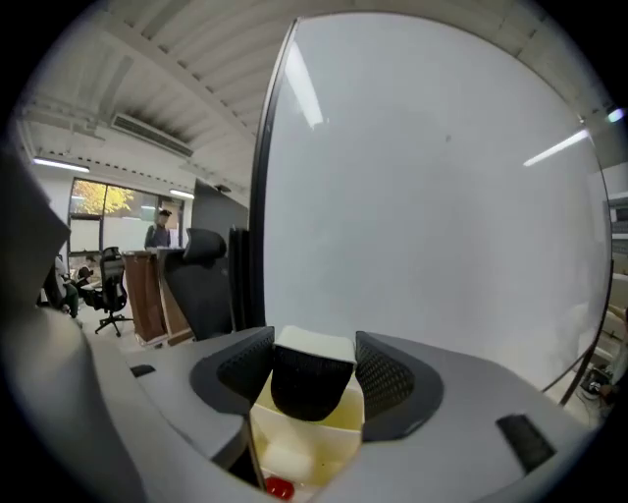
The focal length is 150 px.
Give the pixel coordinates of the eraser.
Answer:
(309, 383)

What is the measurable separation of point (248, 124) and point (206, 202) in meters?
1.279

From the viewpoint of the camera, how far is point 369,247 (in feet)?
0.437

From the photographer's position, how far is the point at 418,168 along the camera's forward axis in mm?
116

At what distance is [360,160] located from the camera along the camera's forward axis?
0.425ft

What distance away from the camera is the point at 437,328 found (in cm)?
11.8

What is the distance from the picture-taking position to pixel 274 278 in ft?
0.514

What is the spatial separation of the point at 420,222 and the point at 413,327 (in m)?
0.105

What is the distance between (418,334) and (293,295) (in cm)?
13.9

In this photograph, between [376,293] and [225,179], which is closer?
[376,293]

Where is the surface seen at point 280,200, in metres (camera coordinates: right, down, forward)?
(-0.037, -0.053, 0.151)

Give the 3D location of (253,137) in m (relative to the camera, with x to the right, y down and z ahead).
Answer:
(-0.833, -1.547, 1.640)

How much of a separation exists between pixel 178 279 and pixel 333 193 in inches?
26.31

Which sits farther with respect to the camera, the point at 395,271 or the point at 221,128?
the point at 221,128

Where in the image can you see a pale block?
[282,462]

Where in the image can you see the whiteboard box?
[340, 416]

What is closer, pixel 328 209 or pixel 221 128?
pixel 328 209

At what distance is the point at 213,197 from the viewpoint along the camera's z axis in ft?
3.638

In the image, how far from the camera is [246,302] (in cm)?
15.7

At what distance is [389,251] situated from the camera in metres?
0.129
